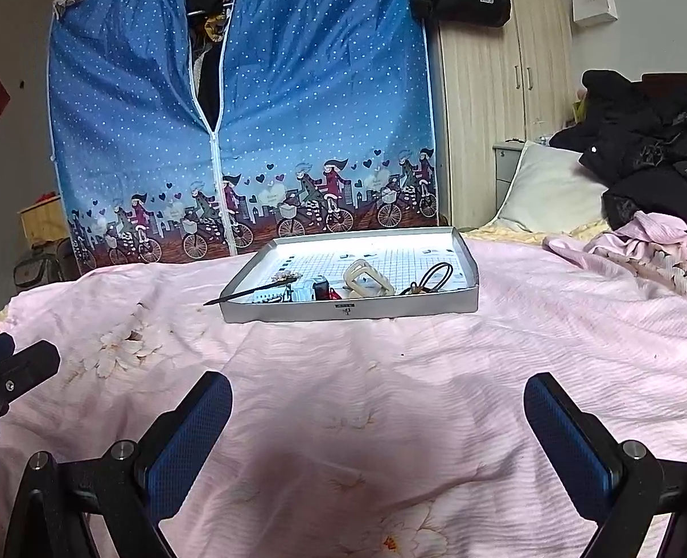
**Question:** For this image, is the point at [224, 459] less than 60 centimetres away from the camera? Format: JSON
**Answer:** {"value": true}

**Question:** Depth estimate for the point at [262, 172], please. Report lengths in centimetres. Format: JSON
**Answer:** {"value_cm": 114}

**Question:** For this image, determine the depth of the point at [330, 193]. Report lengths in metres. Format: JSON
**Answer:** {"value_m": 1.19}

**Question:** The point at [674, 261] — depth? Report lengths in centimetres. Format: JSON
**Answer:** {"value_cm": 36}

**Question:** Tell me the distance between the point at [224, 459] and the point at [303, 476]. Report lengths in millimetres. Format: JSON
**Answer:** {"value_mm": 67}

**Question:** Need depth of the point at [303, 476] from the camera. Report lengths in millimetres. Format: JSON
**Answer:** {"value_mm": 226}

